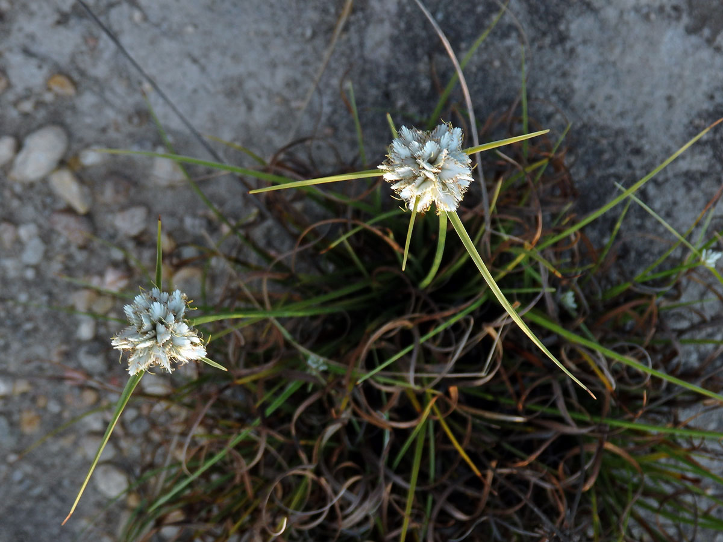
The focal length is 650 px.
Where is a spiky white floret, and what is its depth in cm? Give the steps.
Pixel: (158, 332)
Edges: (145, 292), (170, 371)
Apparent span = sqrt((170 - 145)**2 + (371 - 292)**2) = 83 px
Real span ~ 1.5 cm
Distance from the camera = focal length * real span / apparent span = 650 * 1.5 / 83 = 11.7 cm
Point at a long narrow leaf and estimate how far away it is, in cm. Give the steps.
Pixel: (502, 296)
Edges: (447, 214), (593, 396)
Apparent span = sqrt((593 - 447)**2 + (396 - 214)**2) = 233 px
Real span ~ 3.6 cm
Distance from the camera = focal length * real span / apparent span = 650 * 3.6 / 233 = 10.0 cm
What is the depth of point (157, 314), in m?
0.116
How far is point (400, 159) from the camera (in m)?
0.105
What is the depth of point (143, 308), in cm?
11.7
